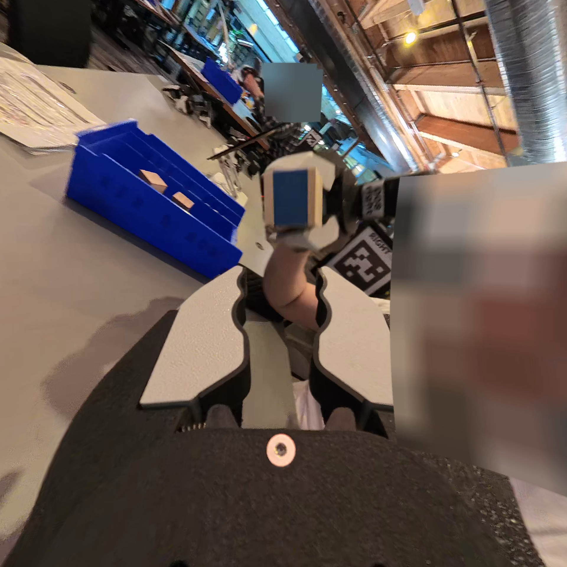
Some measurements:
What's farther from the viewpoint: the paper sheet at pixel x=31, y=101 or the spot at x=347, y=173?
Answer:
the paper sheet at pixel x=31, y=101
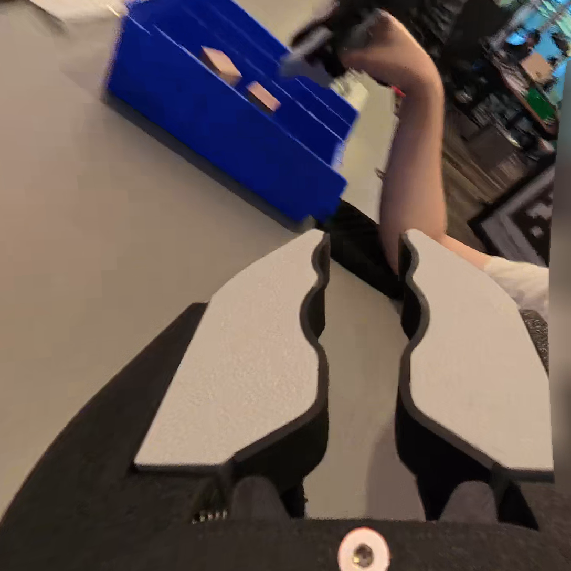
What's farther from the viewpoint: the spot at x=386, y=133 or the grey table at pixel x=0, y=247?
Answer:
the spot at x=386, y=133
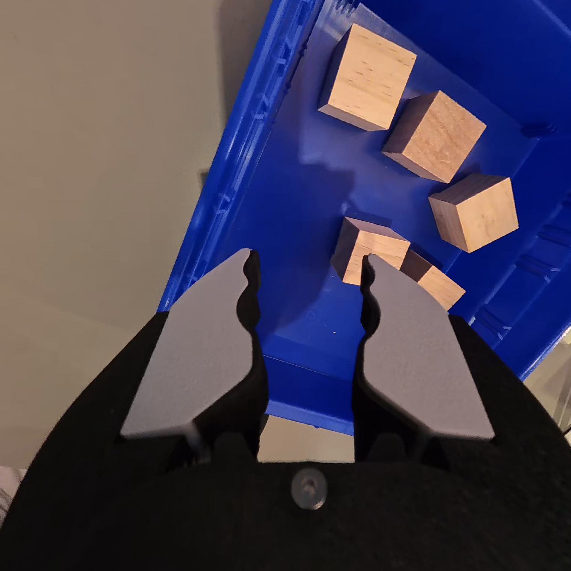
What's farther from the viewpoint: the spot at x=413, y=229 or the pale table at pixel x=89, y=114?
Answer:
the spot at x=413, y=229
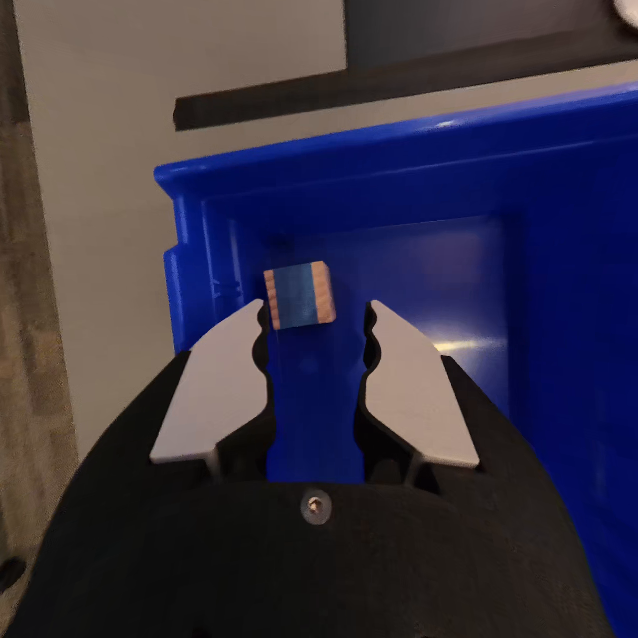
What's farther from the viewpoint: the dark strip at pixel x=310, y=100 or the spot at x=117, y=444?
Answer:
the dark strip at pixel x=310, y=100
